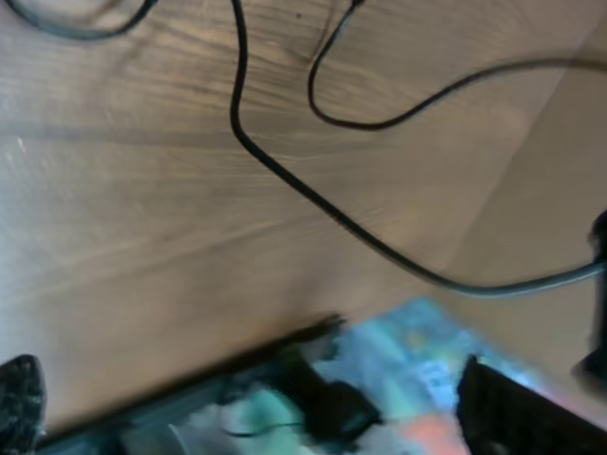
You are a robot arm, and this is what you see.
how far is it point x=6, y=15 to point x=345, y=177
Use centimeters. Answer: 36.3
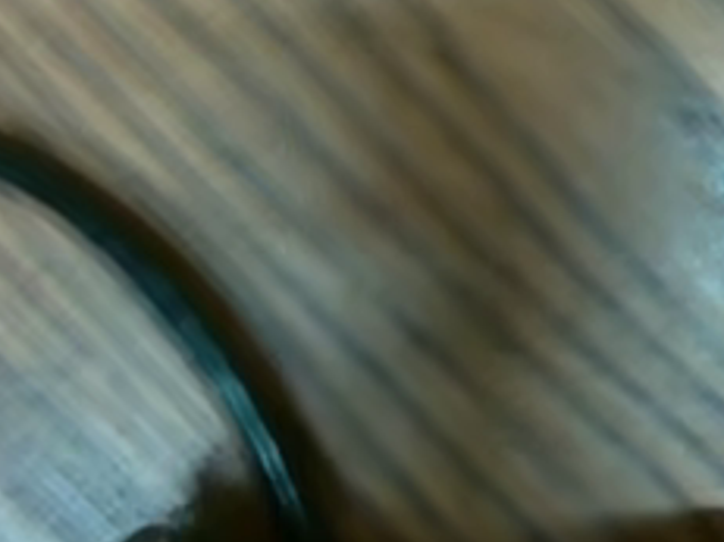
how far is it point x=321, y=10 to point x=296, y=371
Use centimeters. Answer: 3.5
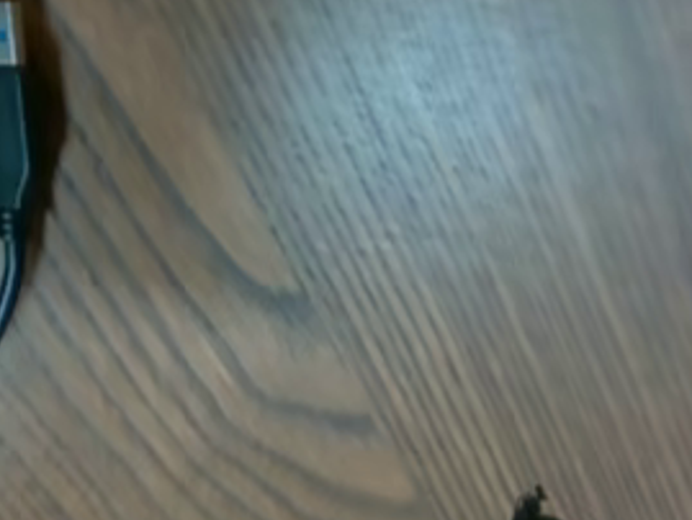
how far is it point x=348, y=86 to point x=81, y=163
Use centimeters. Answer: 6.0
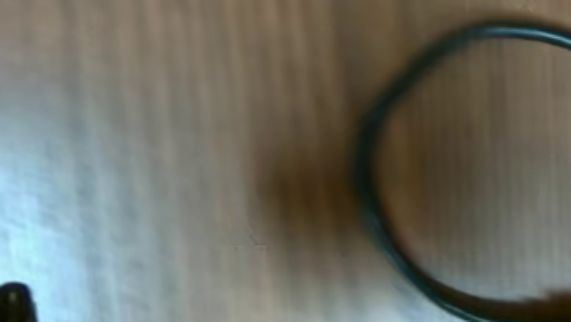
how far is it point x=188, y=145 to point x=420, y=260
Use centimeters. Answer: 6.9
